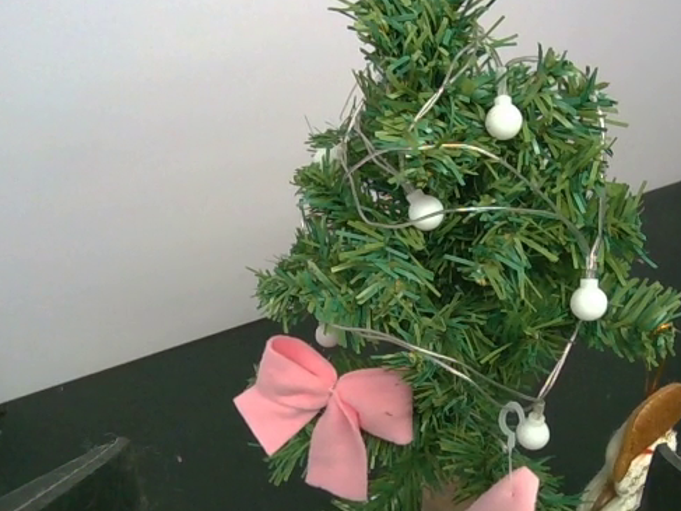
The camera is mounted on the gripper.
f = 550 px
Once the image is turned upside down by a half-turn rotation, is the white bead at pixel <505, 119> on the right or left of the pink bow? left
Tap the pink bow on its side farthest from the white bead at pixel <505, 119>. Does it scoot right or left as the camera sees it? right
